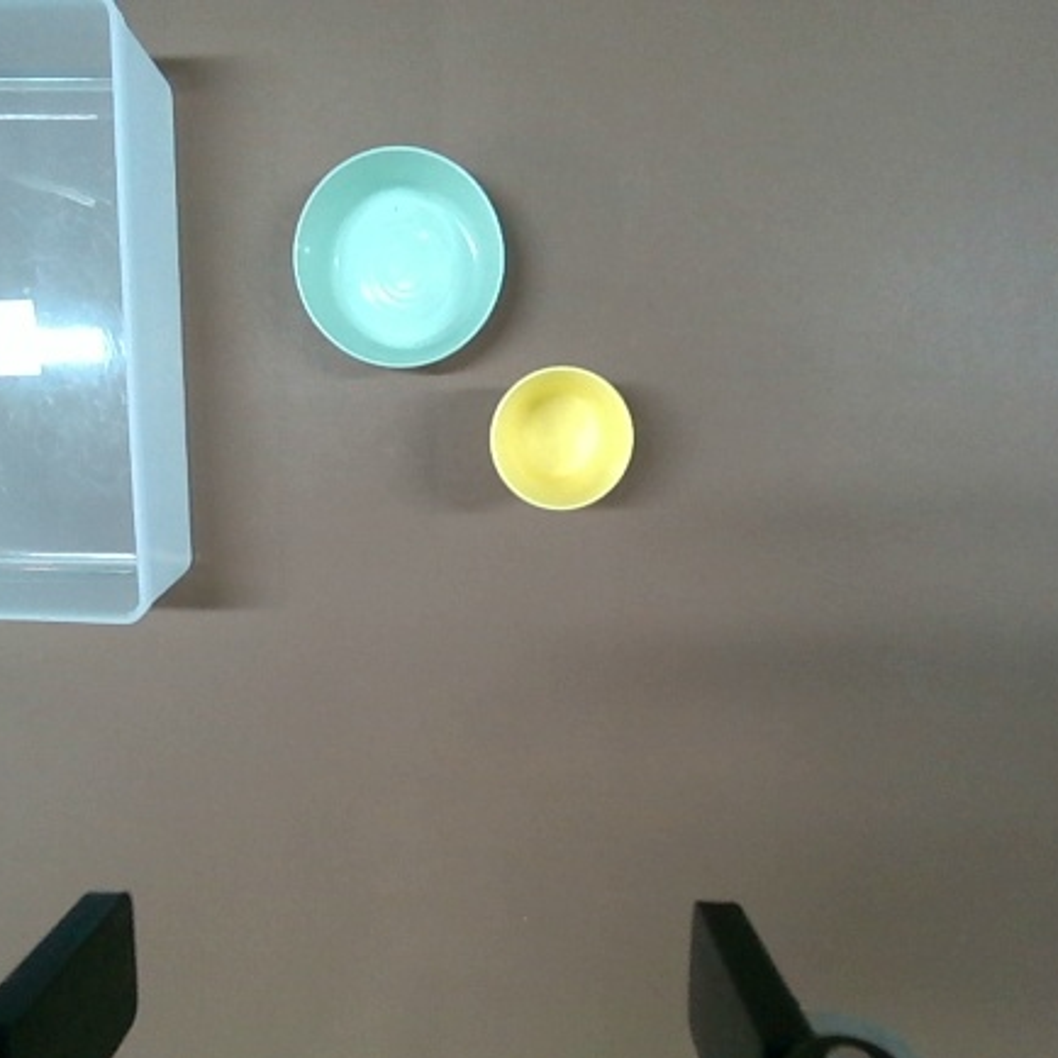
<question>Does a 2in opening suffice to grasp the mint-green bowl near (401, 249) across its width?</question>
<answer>No.</answer>
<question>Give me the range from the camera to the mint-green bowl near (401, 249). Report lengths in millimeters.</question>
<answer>572mm.</answer>
